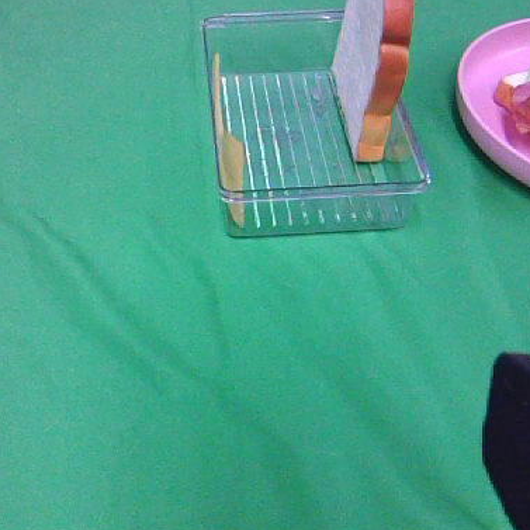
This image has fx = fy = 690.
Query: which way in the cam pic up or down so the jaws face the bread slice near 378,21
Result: Up
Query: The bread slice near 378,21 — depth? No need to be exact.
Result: About 434 mm
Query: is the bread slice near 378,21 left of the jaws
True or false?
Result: False
